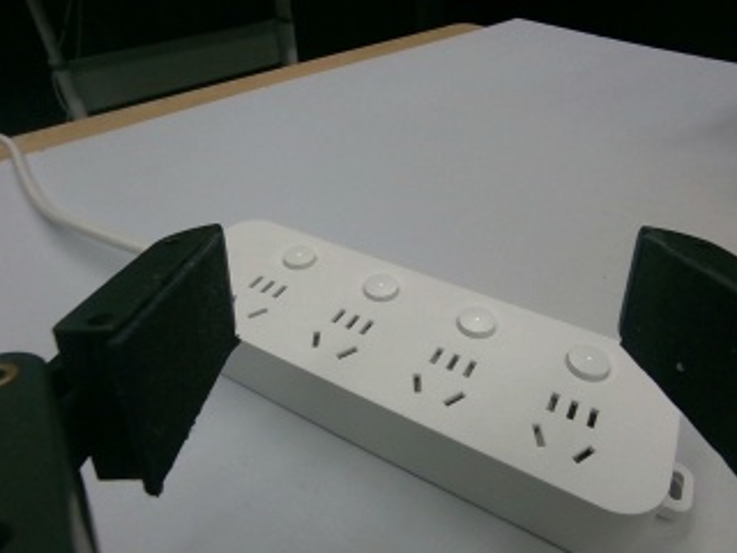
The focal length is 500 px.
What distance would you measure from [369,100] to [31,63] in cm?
136.6

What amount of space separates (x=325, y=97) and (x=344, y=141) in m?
0.10

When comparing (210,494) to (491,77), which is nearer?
(210,494)

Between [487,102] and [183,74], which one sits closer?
[487,102]

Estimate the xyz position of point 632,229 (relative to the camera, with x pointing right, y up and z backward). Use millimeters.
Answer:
(156, 28, -286)

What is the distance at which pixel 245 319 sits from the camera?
0.644 feet

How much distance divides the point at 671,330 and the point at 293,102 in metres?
0.43

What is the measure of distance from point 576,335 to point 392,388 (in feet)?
0.24

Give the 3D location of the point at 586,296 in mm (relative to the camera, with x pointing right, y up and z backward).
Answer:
(108, -10, -242)

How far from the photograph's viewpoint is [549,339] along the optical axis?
18.1cm

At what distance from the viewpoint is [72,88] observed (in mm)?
1496

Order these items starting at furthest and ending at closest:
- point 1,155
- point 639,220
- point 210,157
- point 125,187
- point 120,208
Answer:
1. point 1,155
2. point 210,157
3. point 125,187
4. point 120,208
5. point 639,220

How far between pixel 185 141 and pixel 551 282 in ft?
0.99

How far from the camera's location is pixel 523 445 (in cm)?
14.8

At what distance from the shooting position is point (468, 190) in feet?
1.07

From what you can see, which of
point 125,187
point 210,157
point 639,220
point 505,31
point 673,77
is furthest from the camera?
point 505,31

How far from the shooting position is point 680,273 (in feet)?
0.28

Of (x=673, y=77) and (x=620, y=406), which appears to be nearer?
(x=620, y=406)

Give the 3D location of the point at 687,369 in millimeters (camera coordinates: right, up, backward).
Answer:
(55, -16, -84)

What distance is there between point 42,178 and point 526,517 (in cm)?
37.5

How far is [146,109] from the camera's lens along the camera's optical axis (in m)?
0.49

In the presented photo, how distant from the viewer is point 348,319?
19.4cm

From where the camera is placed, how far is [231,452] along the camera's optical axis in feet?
0.60
